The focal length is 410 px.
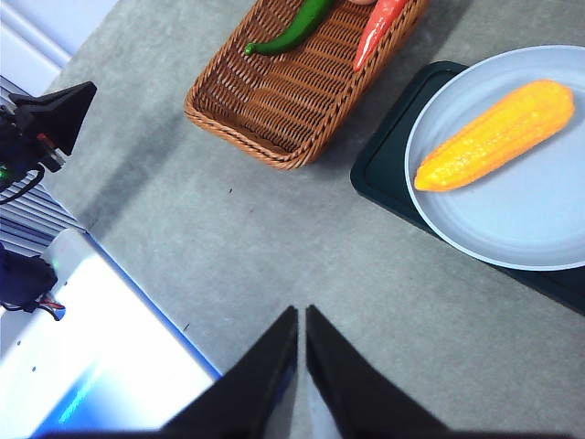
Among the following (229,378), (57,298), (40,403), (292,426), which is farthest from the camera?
(57,298)

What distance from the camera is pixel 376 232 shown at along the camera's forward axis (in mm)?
387

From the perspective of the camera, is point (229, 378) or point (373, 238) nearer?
point (229, 378)

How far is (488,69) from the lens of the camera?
1.218 ft

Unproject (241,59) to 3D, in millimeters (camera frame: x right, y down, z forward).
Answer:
(-68, -187, 488)

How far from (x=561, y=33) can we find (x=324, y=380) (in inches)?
17.35

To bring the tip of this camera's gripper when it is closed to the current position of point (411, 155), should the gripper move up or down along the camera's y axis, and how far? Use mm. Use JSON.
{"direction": "up", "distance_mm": 86}

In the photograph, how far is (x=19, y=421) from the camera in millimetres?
472

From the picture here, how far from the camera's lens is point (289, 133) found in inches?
18.10

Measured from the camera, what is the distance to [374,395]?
74mm

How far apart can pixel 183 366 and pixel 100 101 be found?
0.455 metres

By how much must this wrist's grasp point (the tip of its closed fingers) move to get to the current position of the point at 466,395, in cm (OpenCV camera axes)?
(12.4, 10.4, 18.8)

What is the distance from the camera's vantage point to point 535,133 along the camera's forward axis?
321 millimetres

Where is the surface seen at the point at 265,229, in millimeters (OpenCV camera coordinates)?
(-37, 12, 439)

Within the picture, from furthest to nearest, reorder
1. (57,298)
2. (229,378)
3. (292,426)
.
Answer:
1. (57,298)
2. (292,426)
3. (229,378)

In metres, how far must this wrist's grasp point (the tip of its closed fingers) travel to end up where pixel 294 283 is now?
0.281

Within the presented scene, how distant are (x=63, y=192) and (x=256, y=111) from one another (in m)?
0.326

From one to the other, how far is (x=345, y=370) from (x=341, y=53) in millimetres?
447

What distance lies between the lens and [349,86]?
0.383 meters

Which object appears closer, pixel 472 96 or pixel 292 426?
pixel 292 426

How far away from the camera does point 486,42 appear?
416 mm

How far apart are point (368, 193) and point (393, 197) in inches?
0.92

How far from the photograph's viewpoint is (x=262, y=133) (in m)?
0.477

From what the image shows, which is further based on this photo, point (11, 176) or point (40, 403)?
point (40, 403)

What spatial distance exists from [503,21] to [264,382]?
18.14 inches

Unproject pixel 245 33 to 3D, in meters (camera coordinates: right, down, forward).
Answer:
(-0.063, -0.215, 0.480)

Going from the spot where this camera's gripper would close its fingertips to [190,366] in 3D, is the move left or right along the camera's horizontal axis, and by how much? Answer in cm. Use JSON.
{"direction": "left", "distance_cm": 11.0}
